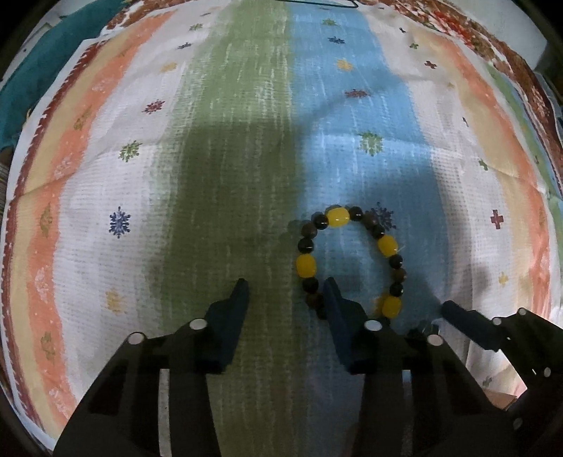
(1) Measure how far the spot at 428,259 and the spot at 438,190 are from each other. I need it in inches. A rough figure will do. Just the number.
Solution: 2
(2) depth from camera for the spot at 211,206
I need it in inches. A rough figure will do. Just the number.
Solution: 5
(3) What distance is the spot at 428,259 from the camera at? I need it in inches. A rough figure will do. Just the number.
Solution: 5
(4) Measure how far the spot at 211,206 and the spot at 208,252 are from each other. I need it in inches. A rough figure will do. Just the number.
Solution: 1
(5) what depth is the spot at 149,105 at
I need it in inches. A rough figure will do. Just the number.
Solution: 6
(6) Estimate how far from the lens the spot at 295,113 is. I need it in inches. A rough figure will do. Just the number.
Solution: 6
